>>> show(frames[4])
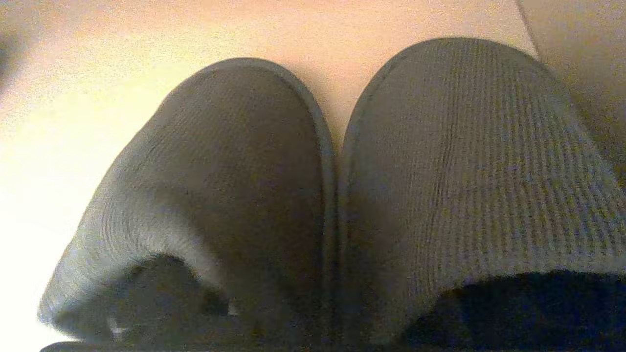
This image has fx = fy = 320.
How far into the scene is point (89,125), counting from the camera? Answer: roughly 194 millimeters
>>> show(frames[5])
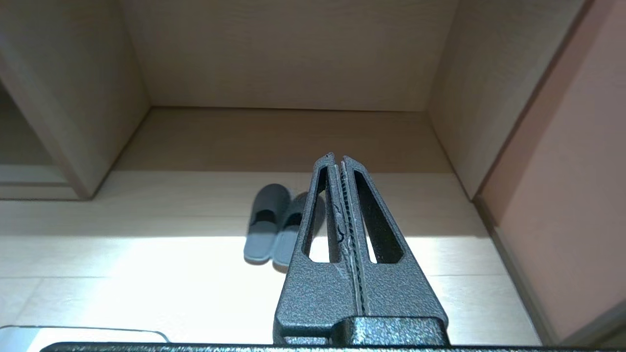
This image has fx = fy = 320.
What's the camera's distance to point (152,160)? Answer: roughly 1075 millimeters
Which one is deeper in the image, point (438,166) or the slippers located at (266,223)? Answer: point (438,166)
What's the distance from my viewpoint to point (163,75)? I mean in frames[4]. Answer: roughly 200 millimeters
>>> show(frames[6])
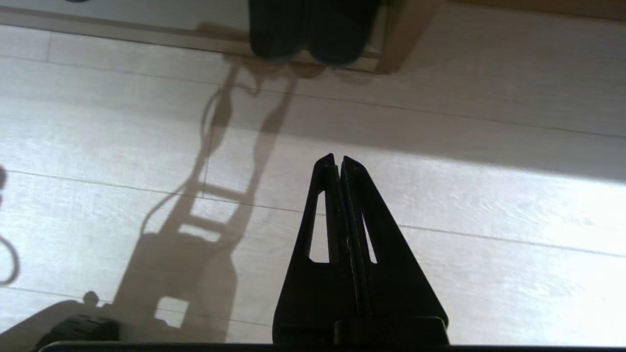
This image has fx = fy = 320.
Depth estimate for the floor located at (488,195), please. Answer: roughly 517 millimeters
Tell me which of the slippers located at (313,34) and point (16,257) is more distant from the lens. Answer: point (16,257)
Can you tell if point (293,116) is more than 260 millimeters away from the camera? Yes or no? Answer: yes
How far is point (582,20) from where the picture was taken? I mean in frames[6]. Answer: roughly 518 millimeters
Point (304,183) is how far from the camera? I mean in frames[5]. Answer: roughly 1018 millimeters
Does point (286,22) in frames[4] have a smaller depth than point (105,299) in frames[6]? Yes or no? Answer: yes
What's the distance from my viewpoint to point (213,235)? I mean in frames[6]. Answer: roughly 528 millimeters
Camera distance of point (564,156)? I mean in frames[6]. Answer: roughly 515 millimeters
